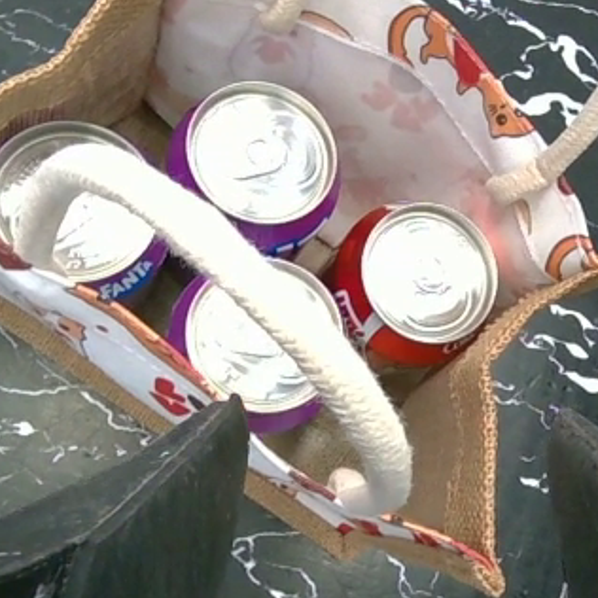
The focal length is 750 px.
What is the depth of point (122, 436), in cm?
34.1
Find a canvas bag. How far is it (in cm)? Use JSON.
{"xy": [176, 31], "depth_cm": 27.8}
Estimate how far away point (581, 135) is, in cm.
24.6
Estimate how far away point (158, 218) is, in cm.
12.5
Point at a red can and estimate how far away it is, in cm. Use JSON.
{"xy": [411, 279], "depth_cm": 27.4}
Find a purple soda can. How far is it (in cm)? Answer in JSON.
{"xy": [252, 150], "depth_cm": 26.3}
